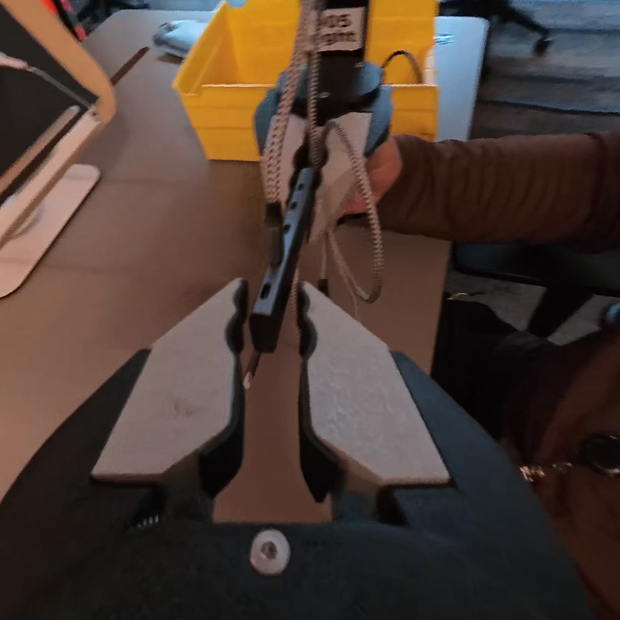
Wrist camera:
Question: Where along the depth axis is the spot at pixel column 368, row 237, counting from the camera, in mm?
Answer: 388 millimeters

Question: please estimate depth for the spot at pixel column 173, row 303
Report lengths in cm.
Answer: 34.7 centimeters

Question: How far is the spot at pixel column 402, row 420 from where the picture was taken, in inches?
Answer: 3.0 inches

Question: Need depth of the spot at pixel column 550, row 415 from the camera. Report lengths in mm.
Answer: 341 millimeters

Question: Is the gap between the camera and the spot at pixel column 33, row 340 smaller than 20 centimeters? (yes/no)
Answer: no

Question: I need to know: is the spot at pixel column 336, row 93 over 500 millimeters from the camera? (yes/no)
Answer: no

